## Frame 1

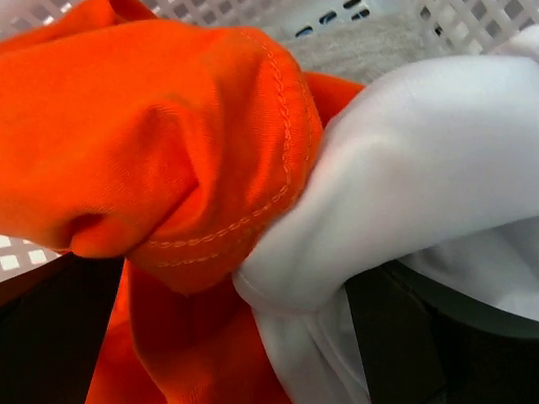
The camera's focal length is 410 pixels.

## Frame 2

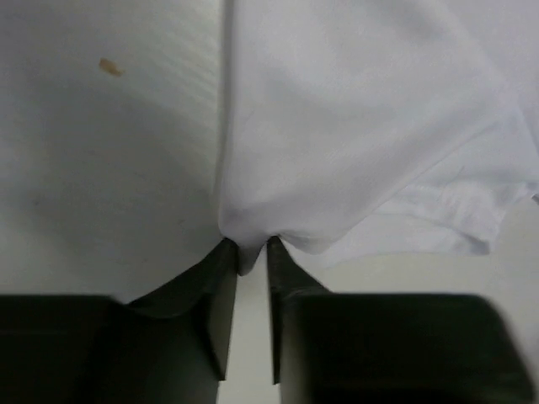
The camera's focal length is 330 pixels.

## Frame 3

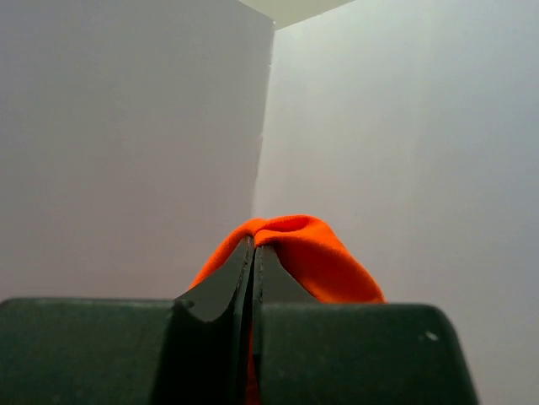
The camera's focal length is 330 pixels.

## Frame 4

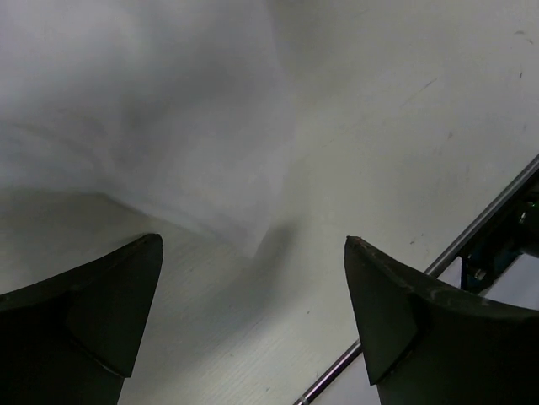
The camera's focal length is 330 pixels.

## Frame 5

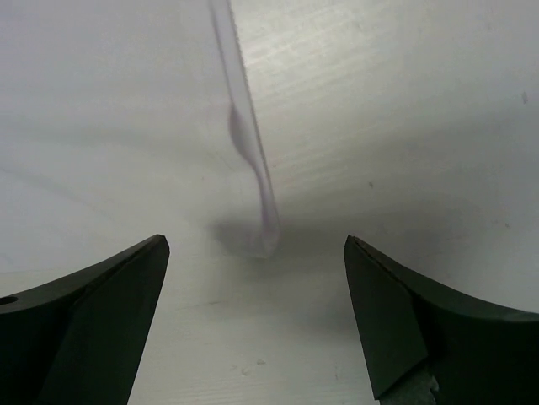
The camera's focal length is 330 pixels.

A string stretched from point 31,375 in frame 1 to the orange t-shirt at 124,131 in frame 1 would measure 57mm.
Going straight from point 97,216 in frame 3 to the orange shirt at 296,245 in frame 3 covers 373mm.
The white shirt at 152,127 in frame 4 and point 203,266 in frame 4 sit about 74mm from each other.
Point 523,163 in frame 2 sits 168mm from the camera.
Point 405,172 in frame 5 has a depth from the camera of 163mm.
